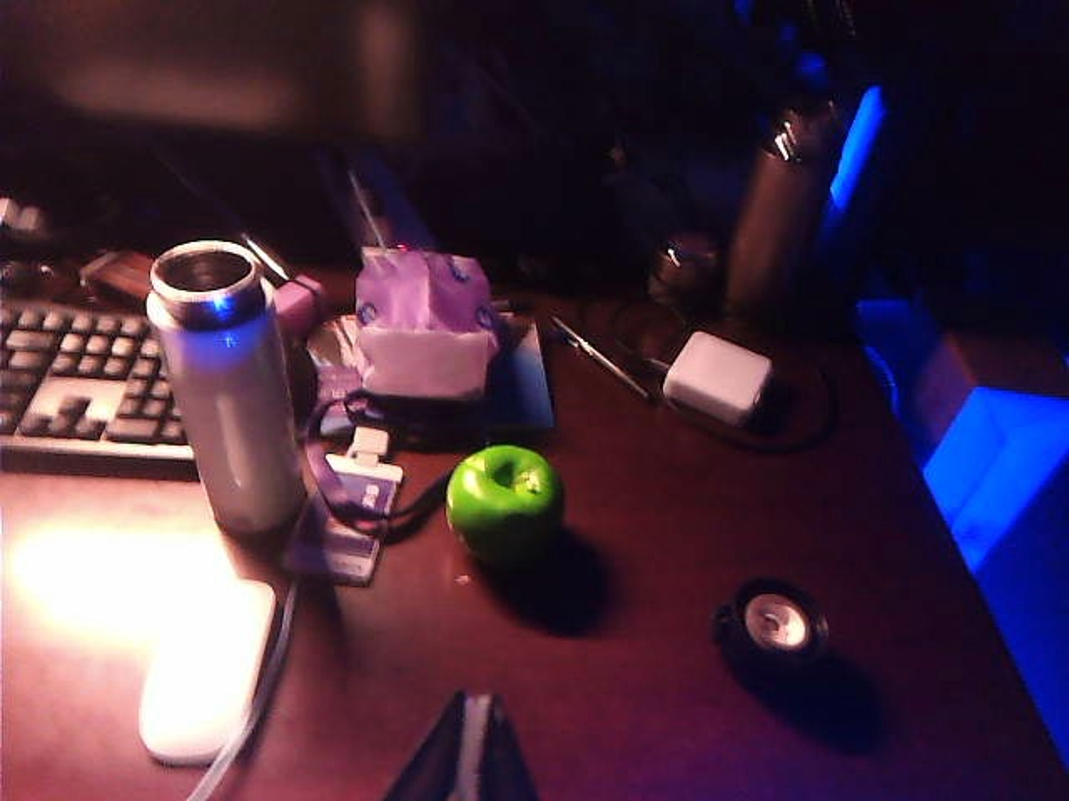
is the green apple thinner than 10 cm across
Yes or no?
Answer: yes
